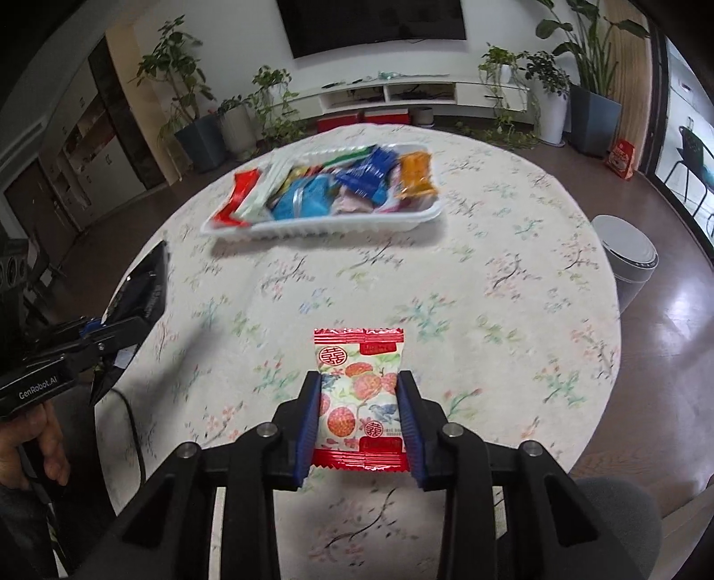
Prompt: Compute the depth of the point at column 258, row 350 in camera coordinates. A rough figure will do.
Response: Depth: 20 cm.

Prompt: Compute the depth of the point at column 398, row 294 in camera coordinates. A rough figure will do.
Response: Depth: 21 cm.

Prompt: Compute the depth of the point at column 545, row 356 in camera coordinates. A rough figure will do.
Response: Depth: 15 cm.

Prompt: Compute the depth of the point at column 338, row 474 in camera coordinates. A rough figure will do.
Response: Depth: 14 cm.

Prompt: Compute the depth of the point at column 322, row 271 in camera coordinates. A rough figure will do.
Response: Depth: 24 cm.

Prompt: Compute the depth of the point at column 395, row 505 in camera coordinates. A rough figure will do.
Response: Depth: 12 cm.

